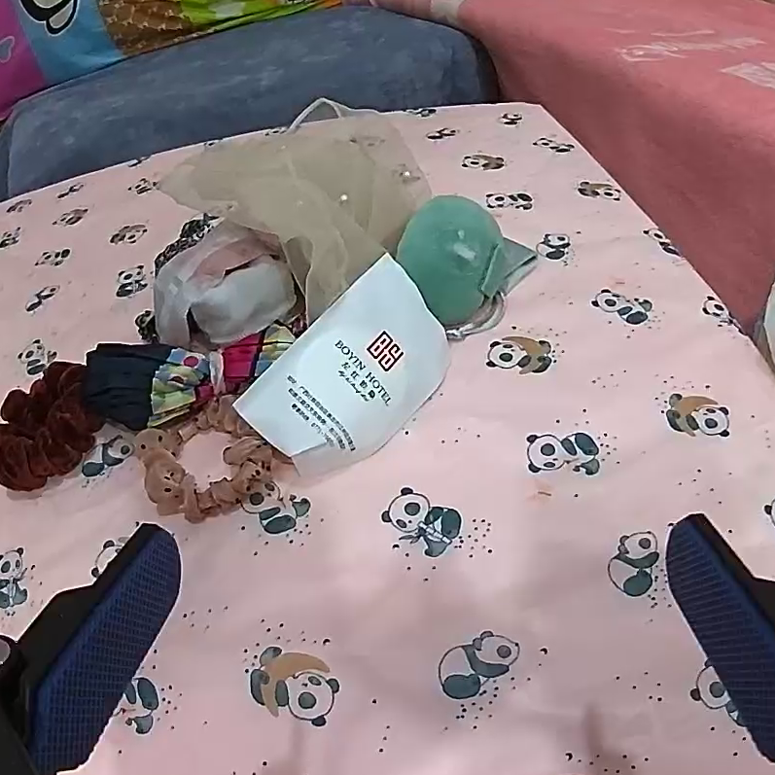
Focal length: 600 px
1. Wider than 10 cm? I mean the white packet at (354, 387).
A: No
B: Yes
A
2. distance camera the counter at (320, 688)
A: 20.2 cm
B: 34.5 cm
A
3. What's the depth of the crumpled plastic wrapper at (223, 290) in this frame?
A: 14.3 cm
B: 29.8 cm
C: 6.8 cm
D: 3.3 cm
B
4. Out of the green pouch at (451, 261) and the white packet at (354, 387), which is closer in?
A: the green pouch
B: the white packet
B
